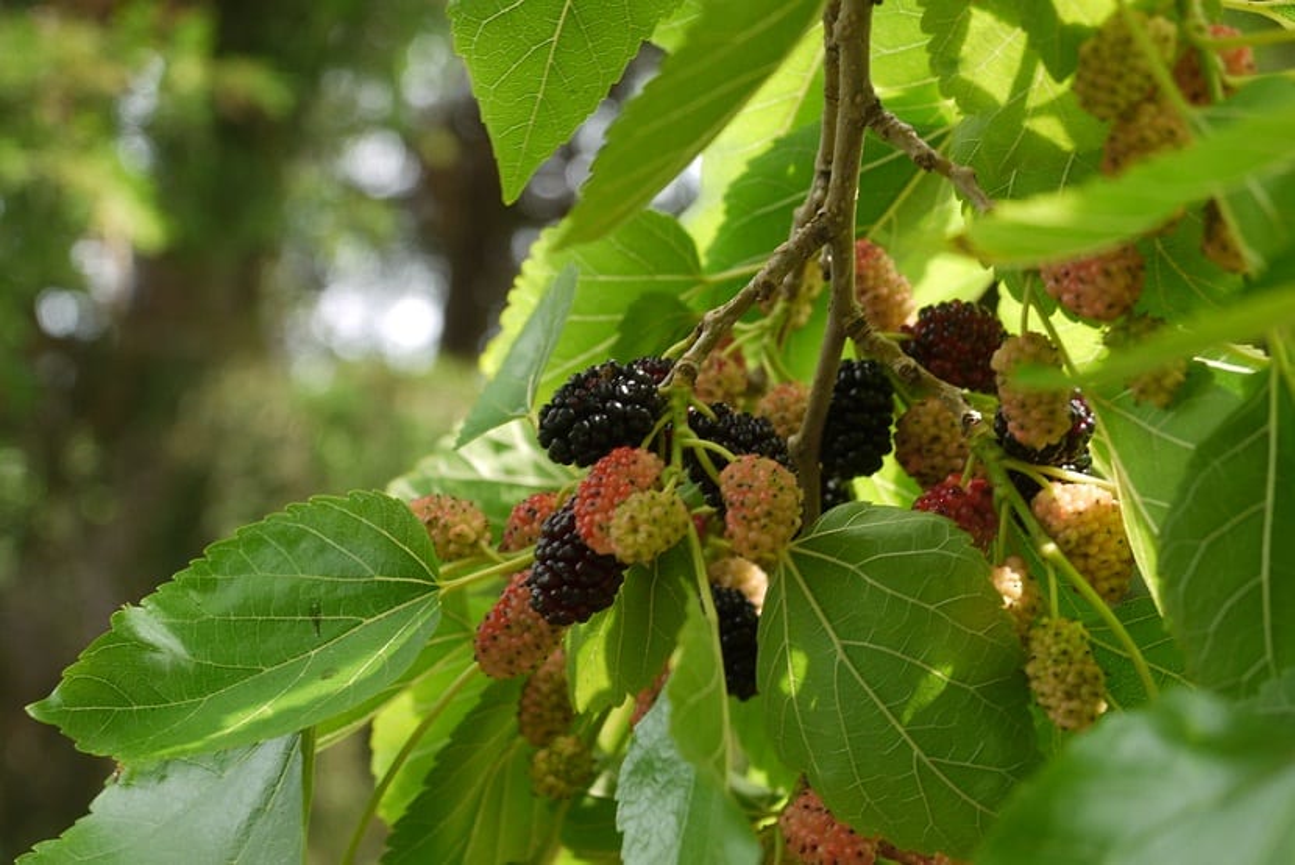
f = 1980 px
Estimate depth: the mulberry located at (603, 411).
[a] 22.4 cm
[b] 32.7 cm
[b] 32.7 cm

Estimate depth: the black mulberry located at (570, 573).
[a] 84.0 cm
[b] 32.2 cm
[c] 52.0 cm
[b] 32.2 cm

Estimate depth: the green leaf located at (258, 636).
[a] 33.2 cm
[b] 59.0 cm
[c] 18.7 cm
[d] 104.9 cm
[a] 33.2 cm

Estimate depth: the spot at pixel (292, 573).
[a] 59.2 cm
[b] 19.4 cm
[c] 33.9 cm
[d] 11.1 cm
[c] 33.9 cm

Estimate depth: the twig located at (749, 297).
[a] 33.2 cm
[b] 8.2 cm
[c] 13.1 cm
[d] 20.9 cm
[a] 33.2 cm

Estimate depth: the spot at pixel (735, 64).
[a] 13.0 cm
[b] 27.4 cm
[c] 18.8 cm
[b] 27.4 cm

